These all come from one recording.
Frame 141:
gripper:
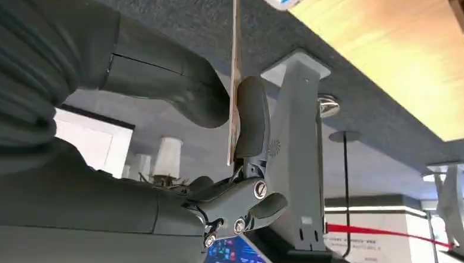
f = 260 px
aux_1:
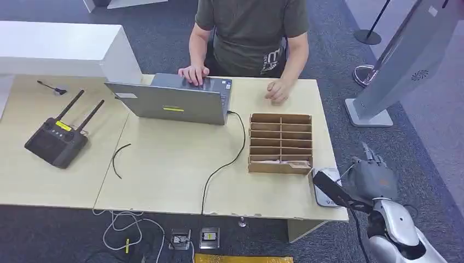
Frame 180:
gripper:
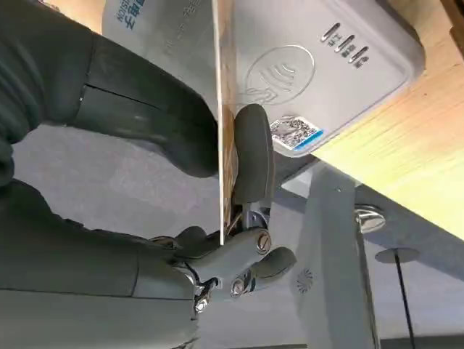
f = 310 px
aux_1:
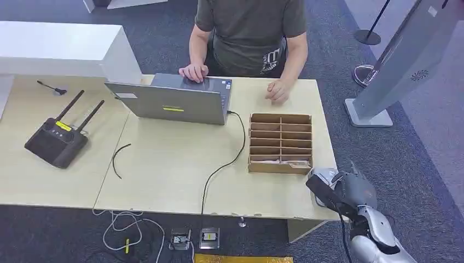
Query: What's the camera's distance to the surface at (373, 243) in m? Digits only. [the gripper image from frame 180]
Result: 2.17
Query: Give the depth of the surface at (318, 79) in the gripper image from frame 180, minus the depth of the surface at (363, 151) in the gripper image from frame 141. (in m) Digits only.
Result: -2.67
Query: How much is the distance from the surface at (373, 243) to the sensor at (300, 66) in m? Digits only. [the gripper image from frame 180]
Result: 2.31
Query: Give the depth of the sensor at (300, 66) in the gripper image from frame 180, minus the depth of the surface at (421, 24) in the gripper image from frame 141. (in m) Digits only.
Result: -0.11
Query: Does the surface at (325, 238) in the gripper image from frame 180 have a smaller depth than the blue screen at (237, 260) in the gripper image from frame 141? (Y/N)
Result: Y.
